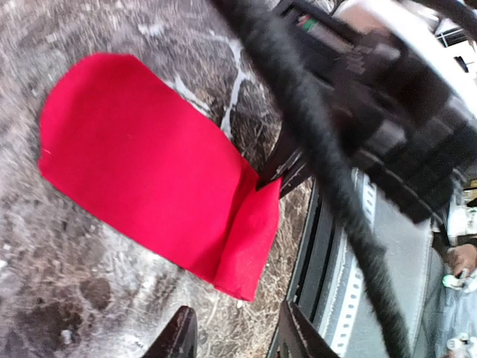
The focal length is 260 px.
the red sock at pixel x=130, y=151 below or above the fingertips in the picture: above
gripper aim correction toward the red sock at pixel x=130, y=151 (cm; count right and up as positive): [-5.4, +4.8]
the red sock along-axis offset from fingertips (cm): 5.6
